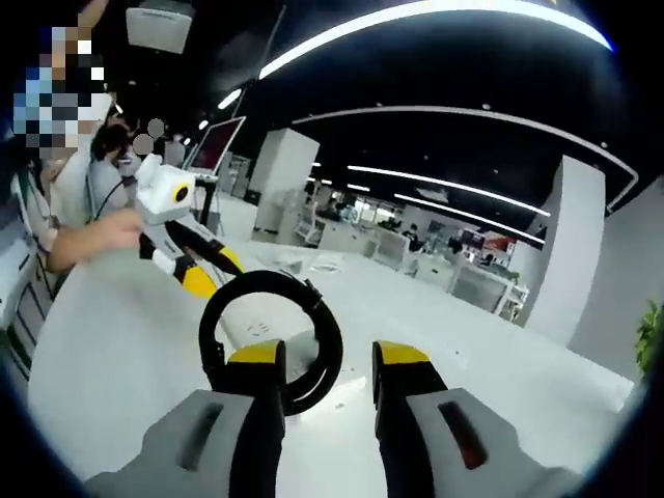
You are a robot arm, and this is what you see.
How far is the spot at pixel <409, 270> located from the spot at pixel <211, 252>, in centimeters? Approximately 225.3 centimeters.
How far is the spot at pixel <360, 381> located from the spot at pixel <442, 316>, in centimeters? Approximately 41.6 centimeters.
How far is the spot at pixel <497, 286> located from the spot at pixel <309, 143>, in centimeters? Approximately 466.7 centimeters.
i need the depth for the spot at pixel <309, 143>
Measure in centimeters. That's 462.2 centimeters.
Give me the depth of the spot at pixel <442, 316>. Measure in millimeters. Somewhere near 549 millimeters.
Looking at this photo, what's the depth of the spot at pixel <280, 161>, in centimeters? I'd estimate 434.4 centimeters.
